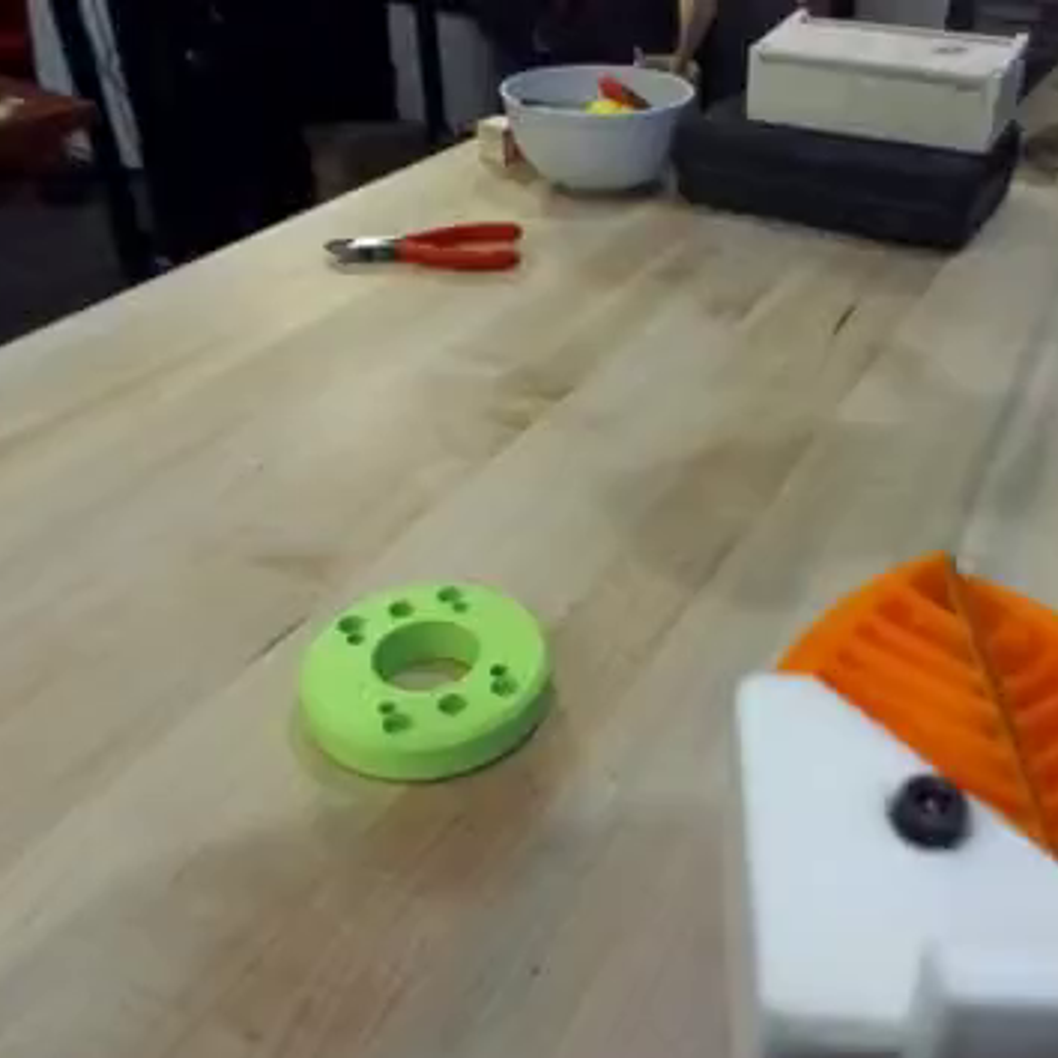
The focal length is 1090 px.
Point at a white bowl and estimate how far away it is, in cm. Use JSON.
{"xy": [590, 150], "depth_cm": 81.6}
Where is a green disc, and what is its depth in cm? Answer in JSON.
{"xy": [410, 727], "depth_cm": 37.0}
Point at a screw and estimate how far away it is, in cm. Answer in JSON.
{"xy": [927, 805], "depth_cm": 12.6}
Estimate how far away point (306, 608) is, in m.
0.444
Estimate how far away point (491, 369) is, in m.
0.621
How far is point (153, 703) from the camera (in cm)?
39.9
